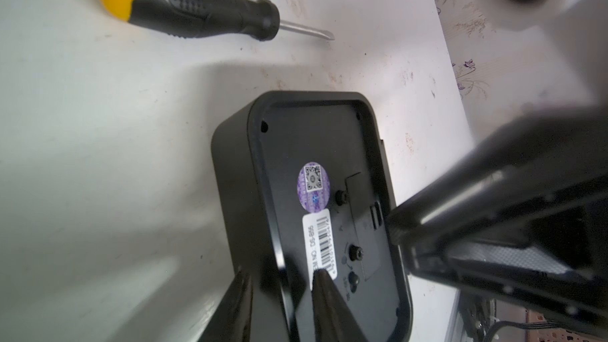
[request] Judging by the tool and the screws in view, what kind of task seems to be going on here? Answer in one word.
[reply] Screwdriving
[request] Gripper tips nearest to the white barcode label at (320, 243) or the screwdriver at (189, 4)?
[reply] the white barcode label
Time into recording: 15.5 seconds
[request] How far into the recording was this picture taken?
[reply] It was taken 15.5 seconds into the recording.
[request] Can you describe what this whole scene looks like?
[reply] A black box-shaped device with rounded corners sits on a white surface, with a round purple sticker and a white barcode label on its face. A screwdriver with a yellow and black handle lies nearby. Dark gripper fingers reach in from the bottom edge, and a large, blurry black object fills part of the right side.
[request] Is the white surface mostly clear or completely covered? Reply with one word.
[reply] Clear
